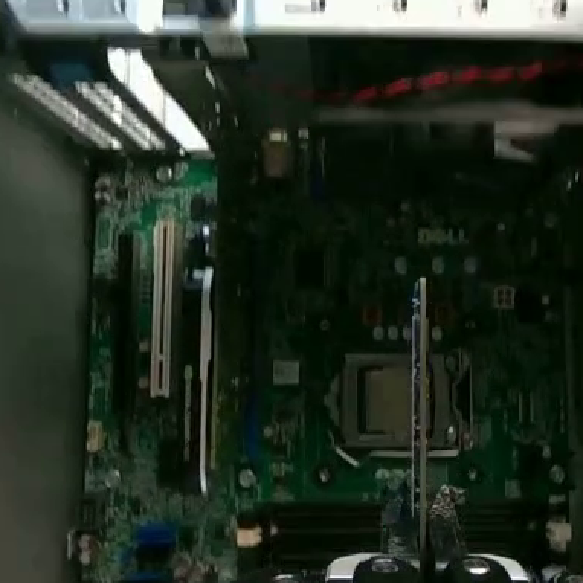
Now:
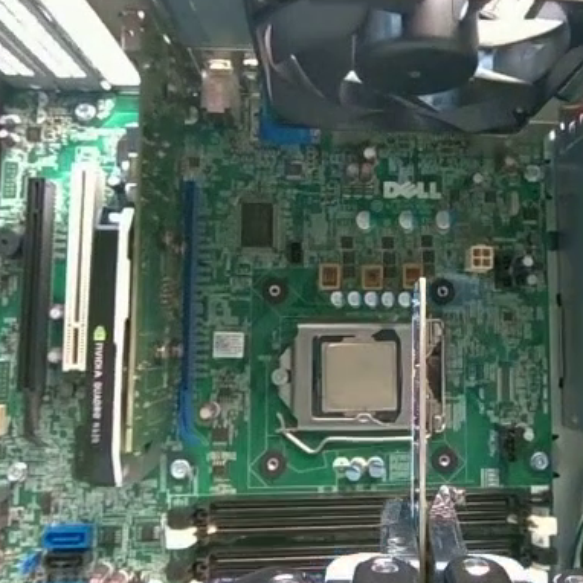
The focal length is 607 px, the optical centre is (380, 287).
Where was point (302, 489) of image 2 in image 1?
[350, 496]
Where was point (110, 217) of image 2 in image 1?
[194, 274]
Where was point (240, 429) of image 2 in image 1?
[296, 445]
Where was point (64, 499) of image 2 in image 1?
[151, 502]
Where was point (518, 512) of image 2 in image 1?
[537, 519]
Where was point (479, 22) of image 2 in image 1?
[496, 123]
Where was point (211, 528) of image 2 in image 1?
[273, 529]
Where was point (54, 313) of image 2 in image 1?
[142, 347]
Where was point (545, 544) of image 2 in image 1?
[562, 548]
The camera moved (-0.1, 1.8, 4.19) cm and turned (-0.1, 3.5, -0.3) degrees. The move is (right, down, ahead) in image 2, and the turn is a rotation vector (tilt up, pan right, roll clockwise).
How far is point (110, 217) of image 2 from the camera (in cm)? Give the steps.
Same point in image 1: (194, 274)
Lens distortion: small
Without the rotation = (194, 274) rotated by (0.1, -3.5, 0.3) degrees = (153, 272)
Shift in y = 272 − 217 = 55 px
Pixels from centre = 272 − 287 = -15 px
Depth = (focal length × move down − pixels from centre × move ahead) / shift = (607 × 1.8 − (-15) × 4.19) / 55 = (1092.6 − (-62.85)) / 55 = 1155.45 / 55 = 21.0 cm
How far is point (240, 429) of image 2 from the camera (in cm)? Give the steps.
Same point in image 1: (296, 445)
Lens distortion: small
Without the rotation = (296, 445) rotated by (0.1, -3.5, 0.3) degrees = (257, 445)
Shift in x = 257 − 240 = 17 px
Pixels from centre = 257 − 380 = -123 px
Depth = (focal length × move right − pixels from centre × move ahead) / shift = (607 × (-0.1) − (-123) × 4.19) / 17 = (-60.7 − (-515.37)) / 17 = 454.67 / 17 = 26.7 cm
